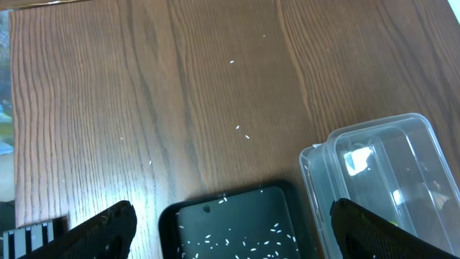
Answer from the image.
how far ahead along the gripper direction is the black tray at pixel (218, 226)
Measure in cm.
~16.4 cm
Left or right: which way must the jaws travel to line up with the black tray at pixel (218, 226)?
Left
